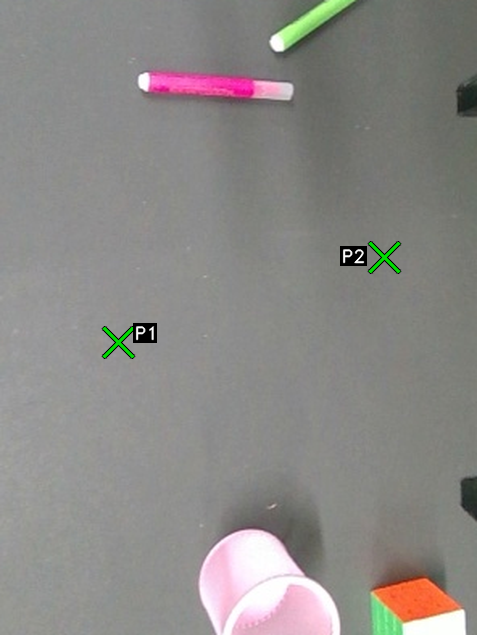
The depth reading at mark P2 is 571 mm.
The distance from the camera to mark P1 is 515 mm.
